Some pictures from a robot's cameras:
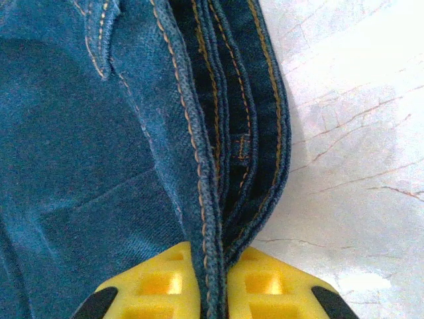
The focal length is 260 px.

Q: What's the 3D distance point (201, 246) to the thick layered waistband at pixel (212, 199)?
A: about 14 millimeters
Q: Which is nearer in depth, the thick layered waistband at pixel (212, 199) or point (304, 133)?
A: the thick layered waistband at pixel (212, 199)
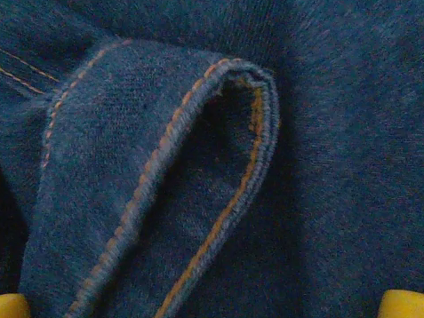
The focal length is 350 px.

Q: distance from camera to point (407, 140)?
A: about 99 millimeters
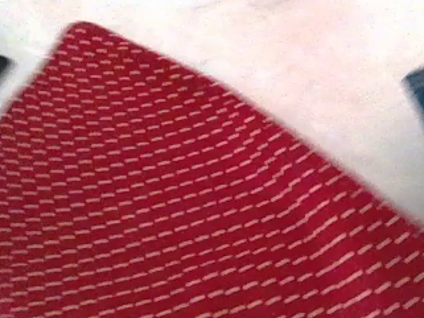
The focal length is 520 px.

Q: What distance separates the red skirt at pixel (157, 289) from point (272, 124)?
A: about 145 millimeters
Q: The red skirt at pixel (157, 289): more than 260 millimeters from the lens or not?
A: yes
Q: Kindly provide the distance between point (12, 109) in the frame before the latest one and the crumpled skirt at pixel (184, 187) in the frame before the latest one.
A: about 66 millimeters
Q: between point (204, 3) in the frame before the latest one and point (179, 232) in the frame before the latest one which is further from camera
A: point (204, 3) in the frame before the latest one
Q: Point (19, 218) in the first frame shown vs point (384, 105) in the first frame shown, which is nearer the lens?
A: point (384, 105) in the first frame shown
